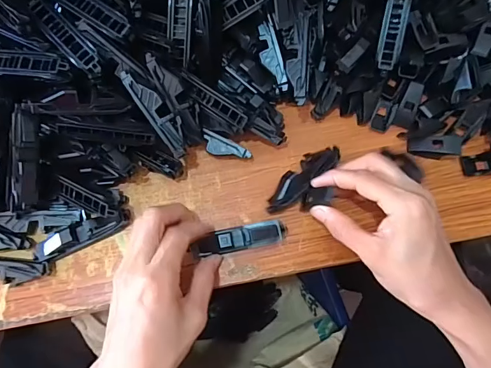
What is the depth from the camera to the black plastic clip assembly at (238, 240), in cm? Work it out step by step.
Edges: (190, 248), (286, 229)
Physical span across the view ≈ 8.0 cm
Span in the image = √((286 - 190)² + (248 - 229)²) = 98 px
Focal length ≈ 380 px
Depth = focal length · physical span / span in the image = 380 · 8.0 / 98 = 31.0 cm
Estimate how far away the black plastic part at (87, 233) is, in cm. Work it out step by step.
Edges: (34, 254), (129, 212)
Physical span across the view ≈ 8.6 cm
Span in the image = √((129 - 34)² + (254 - 212)²) = 104 px
Depth = focal length · physical span / span in the image = 380 · 8.6 / 104 = 31.4 cm
